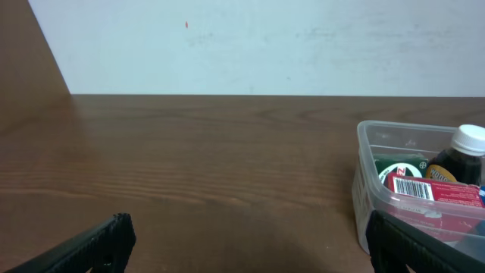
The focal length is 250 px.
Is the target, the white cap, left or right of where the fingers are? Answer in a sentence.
To grasp the white cap, the jaws have to slide right.
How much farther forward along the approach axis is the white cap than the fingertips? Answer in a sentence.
The gripper's remaining advance to be level with the white cap is 14.8 centimetres.
